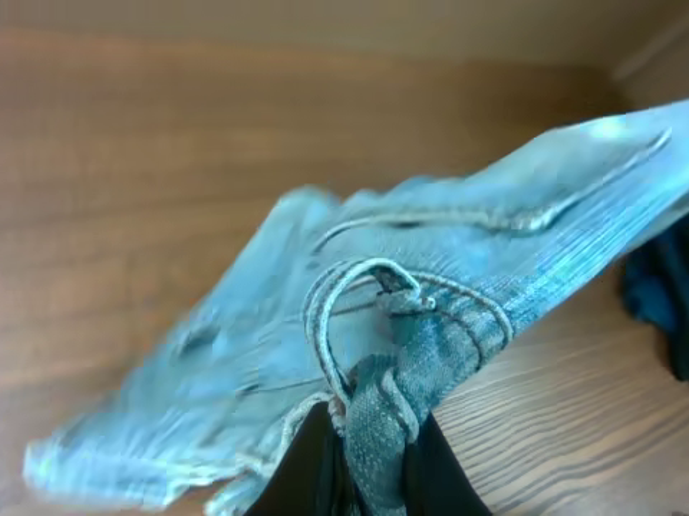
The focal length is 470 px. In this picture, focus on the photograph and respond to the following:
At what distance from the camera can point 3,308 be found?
0.407 m

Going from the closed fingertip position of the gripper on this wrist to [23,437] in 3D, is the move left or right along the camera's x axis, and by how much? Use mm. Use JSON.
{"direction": "left", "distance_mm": 254}

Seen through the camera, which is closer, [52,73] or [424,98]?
[52,73]

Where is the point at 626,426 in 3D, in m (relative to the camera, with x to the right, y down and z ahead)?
(0.363, 0.217, 0.572)

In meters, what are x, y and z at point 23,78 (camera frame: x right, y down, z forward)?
(-0.329, -0.185, 0.497)

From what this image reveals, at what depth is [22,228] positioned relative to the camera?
438 millimetres

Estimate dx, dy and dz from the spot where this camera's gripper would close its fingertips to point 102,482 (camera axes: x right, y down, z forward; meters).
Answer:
(-0.196, 0.144, 0.283)

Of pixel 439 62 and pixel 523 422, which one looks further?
pixel 439 62

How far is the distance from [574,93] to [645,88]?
0.536ft

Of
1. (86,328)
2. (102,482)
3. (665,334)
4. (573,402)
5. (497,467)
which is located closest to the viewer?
(102,482)

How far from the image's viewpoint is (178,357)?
431mm

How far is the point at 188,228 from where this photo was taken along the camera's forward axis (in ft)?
1.605

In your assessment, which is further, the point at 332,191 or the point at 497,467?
the point at 332,191

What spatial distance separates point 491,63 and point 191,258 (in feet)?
2.000

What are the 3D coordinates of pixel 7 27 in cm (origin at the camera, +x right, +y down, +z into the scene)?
(-35.4, -24.3, 51.1)

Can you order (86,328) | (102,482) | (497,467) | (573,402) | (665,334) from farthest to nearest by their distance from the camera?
(665,334) → (573,402) → (497,467) → (86,328) → (102,482)

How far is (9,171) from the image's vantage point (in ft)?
1.493

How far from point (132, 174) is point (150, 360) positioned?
0.196m

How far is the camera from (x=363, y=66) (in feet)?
2.211

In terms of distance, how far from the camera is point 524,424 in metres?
0.524

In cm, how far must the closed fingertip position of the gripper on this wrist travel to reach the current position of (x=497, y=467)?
47.1

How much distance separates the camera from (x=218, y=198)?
51.4 cm

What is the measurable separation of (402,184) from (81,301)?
1.263ft

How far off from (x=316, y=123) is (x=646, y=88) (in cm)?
69.7

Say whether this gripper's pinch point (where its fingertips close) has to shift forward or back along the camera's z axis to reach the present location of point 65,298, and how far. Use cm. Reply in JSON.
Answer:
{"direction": "forward", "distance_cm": 33.1}

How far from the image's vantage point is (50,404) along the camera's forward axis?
0.390 meters

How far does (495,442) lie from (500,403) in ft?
0.144
